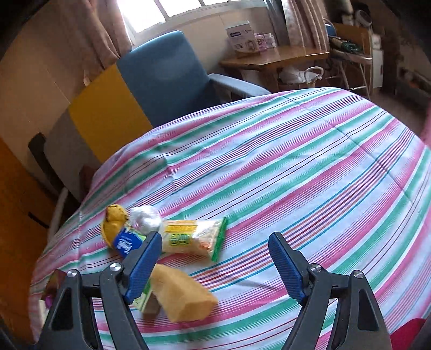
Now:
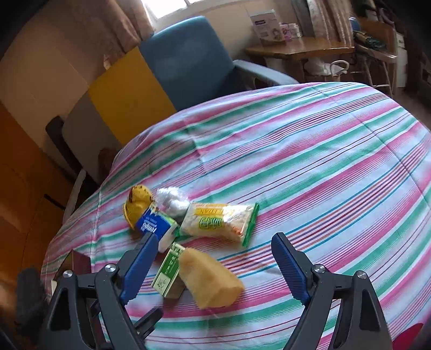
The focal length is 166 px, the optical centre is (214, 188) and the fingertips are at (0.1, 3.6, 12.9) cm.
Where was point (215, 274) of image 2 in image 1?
[187, 289]
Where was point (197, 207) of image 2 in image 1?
[168, 224]
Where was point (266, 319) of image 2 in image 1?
[243, 330]
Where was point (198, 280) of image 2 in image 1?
[170, 295]
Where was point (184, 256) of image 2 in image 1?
[154, 272]
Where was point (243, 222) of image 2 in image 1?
[211, 237]
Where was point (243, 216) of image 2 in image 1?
[211, 232]
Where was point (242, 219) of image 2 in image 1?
[210, 234]
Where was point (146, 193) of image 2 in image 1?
[121, 212]
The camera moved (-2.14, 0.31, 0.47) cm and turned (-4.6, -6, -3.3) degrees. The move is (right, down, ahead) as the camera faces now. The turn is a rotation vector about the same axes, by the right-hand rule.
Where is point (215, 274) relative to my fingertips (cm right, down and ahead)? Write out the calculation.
Same point in image 1: (187, 289)
Lens distortion: too large to triangulate
Estimated depth ≈ 13.8 cm
Right of the camera ≈ 0.0 cm
Down from the camera ≈ 8.0 cm
From the fingertips = (right, down, depth) − fingertips = (0.0, 8.0, 13.8) − (0.1, 3.6, 12.9) = (-0.1, 4.4, 0.9) cm
Would closing now pinch that exact spot? no
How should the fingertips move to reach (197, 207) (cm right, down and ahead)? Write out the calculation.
Same point in image 1: (168, 224)
Lens distortion: too large to triangulate
Estimated depth ≈ 24.0 cm
Right of the camera ≈ -2.5 cm
Down from the camera ≈ 2.9 cm
From the fingertips = (right, down, depth) − fingertips = (-2.5, 2.9, 24.0) − (0.1, 3.6, 12.9) = (-2.6, -0.7, 11.1) cm
Would closing now pinch that exact spot? no
